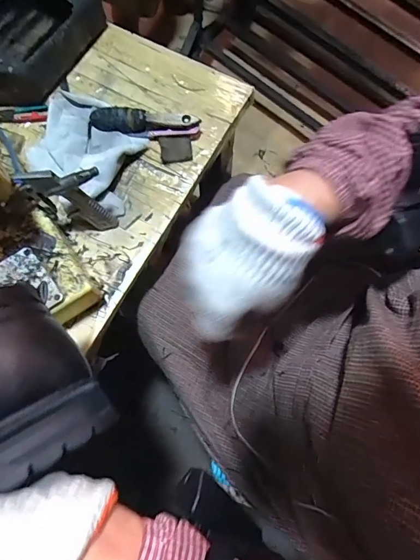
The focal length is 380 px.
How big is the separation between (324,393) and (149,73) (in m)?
0.495

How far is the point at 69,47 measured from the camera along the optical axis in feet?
1.760

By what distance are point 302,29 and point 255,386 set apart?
2.654ft

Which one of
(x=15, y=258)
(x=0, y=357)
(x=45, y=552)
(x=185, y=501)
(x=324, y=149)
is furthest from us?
(x=185, y=501)

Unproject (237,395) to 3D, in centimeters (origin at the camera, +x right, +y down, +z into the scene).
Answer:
(3.2, 13.5, 44.2)

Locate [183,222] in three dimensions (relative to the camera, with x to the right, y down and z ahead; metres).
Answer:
(-0.059, -0.127, 0.833)

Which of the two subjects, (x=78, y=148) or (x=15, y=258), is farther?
(x=78, y=148)

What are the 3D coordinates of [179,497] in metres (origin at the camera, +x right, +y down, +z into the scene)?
(-0.068, 0.491, 0.855)

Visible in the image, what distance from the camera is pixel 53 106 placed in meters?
0.512

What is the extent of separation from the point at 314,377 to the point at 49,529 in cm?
24.6

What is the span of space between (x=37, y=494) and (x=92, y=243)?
323 millimetres

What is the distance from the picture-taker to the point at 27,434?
0.231 metres

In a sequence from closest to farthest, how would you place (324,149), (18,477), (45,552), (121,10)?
(45,552), (18,477), (324,149), (121,10)

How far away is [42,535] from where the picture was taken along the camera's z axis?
19.2 centimetres

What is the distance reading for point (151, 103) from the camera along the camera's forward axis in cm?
54.1

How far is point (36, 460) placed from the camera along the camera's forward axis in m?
0.227

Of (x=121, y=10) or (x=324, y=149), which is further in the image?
(x=121, y=10)

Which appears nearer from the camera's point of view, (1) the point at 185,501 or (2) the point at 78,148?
(2) the point at 78,148

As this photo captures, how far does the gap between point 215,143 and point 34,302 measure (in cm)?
34.2

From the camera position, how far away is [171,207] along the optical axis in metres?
0.495

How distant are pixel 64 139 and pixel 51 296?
220 mm

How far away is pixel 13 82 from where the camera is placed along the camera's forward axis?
1.620 feet

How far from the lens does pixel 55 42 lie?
508 millimetres
